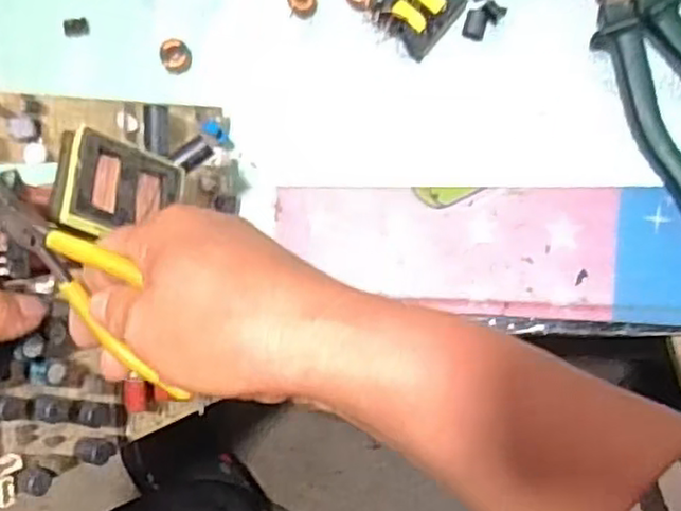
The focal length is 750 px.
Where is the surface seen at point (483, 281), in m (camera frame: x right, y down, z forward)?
(0.085, 0.016, 0.436)

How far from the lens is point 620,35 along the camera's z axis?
40.8 cm

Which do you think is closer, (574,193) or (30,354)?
(30,354)

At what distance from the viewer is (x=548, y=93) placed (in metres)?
0.44

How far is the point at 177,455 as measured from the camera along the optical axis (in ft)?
2.20

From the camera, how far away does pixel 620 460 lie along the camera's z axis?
21.3 centimetres

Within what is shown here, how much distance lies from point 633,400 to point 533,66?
10.42 inches

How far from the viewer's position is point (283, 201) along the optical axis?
18.23 inches

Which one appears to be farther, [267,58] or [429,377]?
[267,58]

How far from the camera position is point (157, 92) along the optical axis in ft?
1.58

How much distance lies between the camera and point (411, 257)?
17.52 inches

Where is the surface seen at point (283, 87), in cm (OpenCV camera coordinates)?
(-3.5, -10.4, 47.0)

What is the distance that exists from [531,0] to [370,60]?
101 millimetres

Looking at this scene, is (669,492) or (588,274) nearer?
(669,492)

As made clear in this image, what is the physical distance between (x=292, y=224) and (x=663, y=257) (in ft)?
0.72

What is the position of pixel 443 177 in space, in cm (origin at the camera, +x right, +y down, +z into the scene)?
(6.2, -4.6, 44.5)

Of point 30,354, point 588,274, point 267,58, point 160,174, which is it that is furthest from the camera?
point 267,58

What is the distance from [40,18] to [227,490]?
0.40m

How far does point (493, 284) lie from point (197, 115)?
196 mm

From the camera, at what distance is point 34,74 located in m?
0.49

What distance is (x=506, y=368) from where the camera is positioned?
0.728 feet

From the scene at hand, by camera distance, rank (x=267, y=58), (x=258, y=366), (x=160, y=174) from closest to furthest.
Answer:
1. (x=258, y=366)
2. (x=160, y=174)
3. (x=267, y=58)

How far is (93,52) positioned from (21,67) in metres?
0.05
